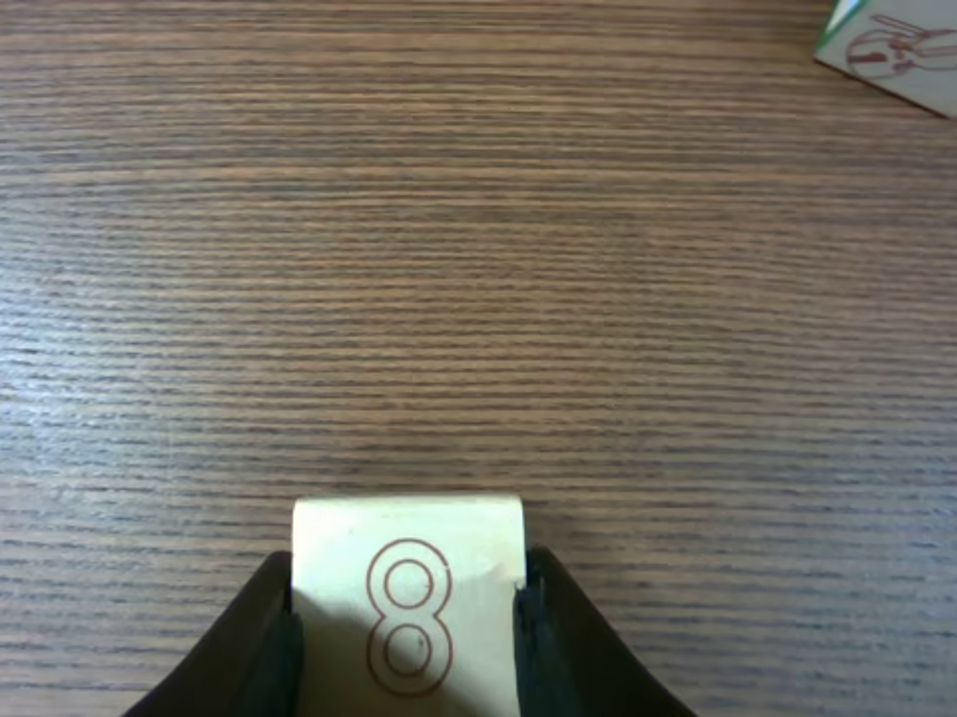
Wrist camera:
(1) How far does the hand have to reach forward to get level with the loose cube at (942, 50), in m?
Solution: 0.058 m.
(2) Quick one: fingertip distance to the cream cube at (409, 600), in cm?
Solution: 1.3 cm.
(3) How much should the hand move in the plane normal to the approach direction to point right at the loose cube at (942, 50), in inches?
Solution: Right 3.8 in, up 2.8 in.
